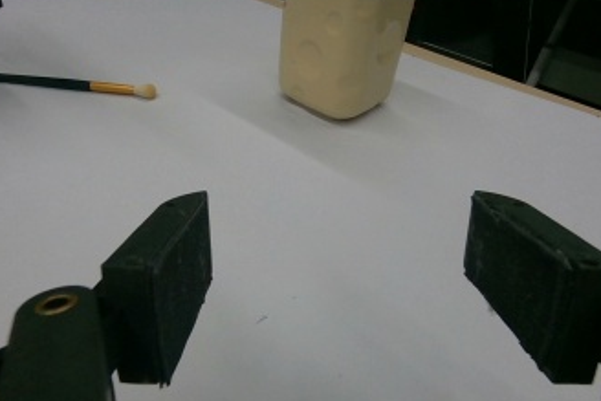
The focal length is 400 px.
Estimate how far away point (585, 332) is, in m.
0.070
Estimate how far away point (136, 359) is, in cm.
7.0
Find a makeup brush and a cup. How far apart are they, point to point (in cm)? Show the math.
Makeup brush: at (142, 90), depth ≈ 32.3 cm
Cup: at (347, 8), depth ≈ 26.7 cm
Difference in the image plane ≈ 16.6 cm
Depth difference = 32.3 − 26.7 = 5.6 cm
Straight-line distance = √(difference in the image plane² + depth difference²) = √(16.6² + 5.6²) = 17.5 cm
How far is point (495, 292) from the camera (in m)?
0.090
